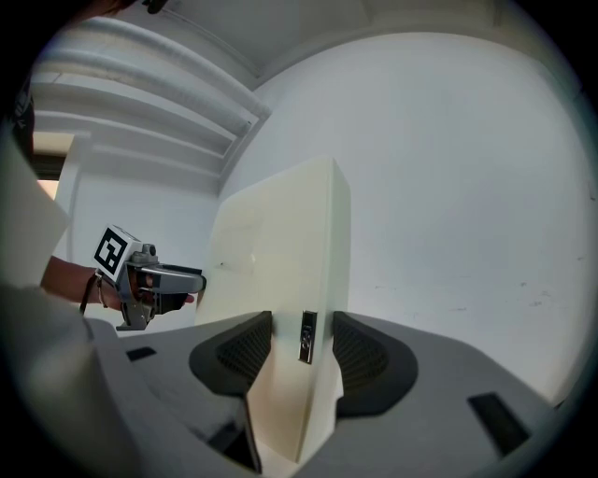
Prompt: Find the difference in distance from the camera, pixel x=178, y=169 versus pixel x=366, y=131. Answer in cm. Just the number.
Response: 28.2

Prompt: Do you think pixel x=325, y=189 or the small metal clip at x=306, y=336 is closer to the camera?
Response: small metal clip at x=306, y=336

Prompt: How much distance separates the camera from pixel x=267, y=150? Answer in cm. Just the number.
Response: 68.9

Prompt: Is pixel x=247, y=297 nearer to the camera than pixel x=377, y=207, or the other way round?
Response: pixel x=247, y=297

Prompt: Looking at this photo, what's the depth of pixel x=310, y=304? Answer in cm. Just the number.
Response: 10.1

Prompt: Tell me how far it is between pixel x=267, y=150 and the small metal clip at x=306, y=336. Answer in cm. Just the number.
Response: 83.8

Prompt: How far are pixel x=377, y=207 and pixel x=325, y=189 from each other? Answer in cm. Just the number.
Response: 38.4

